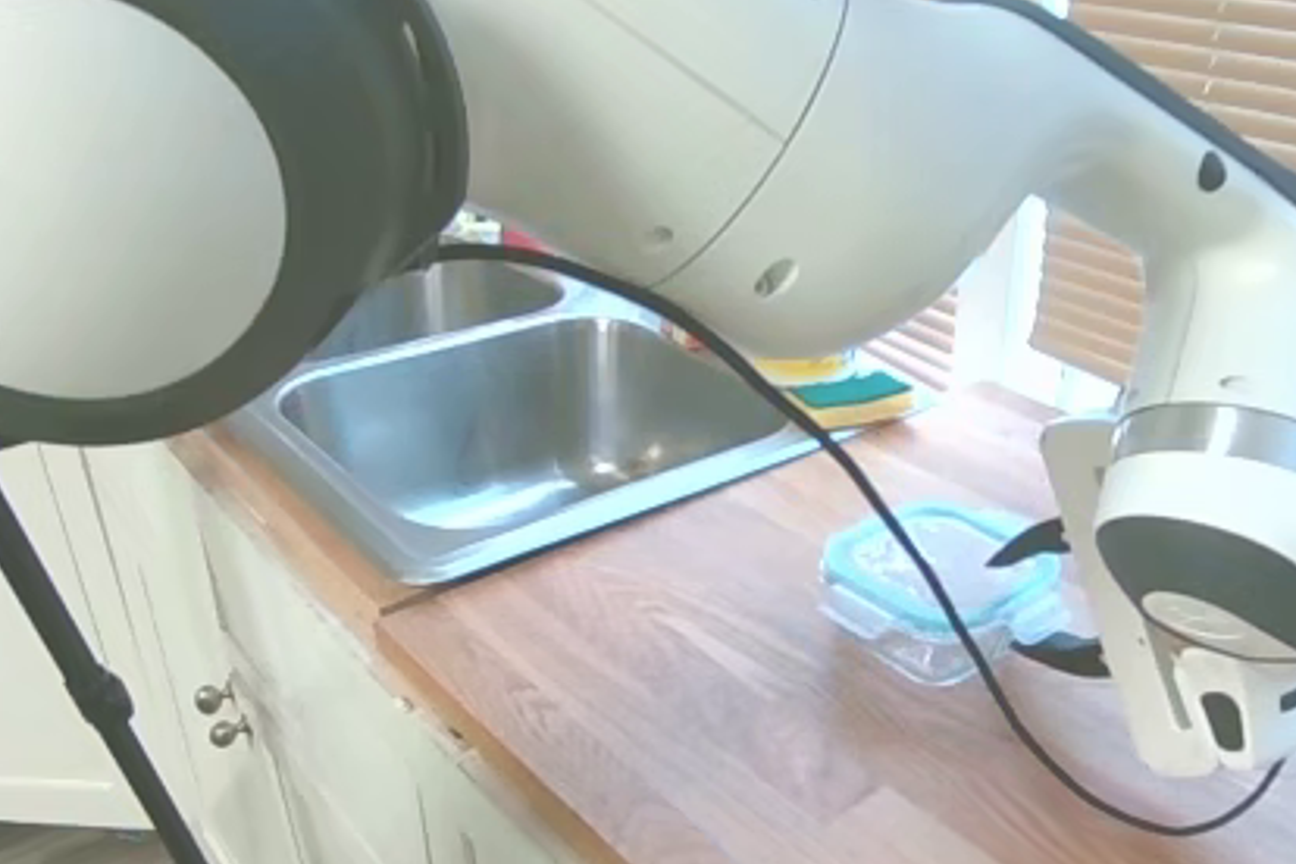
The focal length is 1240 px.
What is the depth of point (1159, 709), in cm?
63.2
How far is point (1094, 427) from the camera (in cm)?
62.0
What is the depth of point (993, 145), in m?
0.325
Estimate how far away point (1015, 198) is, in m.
0.335
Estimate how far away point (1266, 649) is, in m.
0.464
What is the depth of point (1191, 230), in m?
0.449
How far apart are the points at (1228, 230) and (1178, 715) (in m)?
0.271
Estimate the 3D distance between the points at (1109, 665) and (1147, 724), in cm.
4.1
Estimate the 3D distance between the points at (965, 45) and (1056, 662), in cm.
45.5
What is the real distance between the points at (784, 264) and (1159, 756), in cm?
43.5
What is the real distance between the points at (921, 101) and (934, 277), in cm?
4.3
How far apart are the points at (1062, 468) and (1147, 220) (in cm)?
22.1
